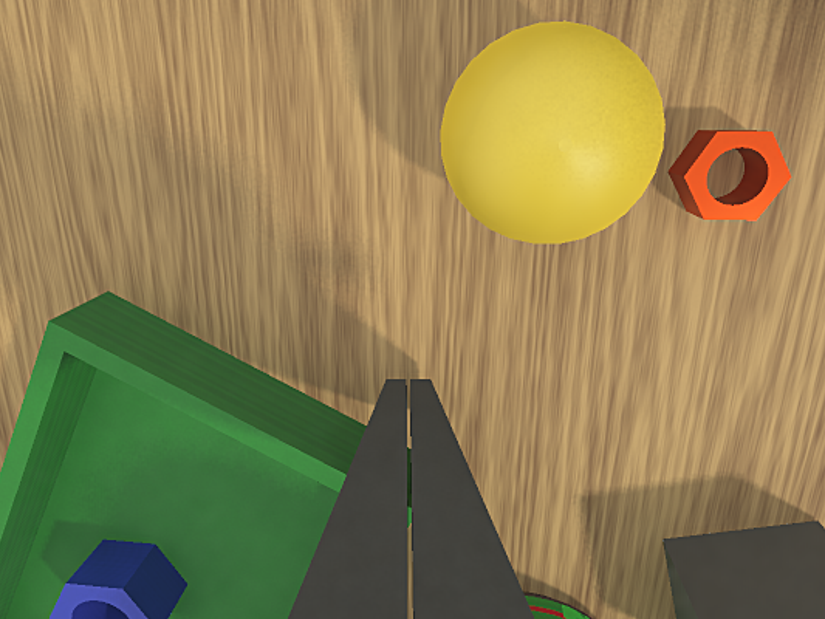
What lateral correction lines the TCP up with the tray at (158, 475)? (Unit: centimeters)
left: 7.9
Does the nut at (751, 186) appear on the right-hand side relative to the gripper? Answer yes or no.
yes
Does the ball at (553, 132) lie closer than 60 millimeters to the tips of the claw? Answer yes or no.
no
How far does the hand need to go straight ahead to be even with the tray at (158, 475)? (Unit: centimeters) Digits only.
0.7
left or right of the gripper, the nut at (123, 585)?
left
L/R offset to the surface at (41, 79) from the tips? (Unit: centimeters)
left: 9.5
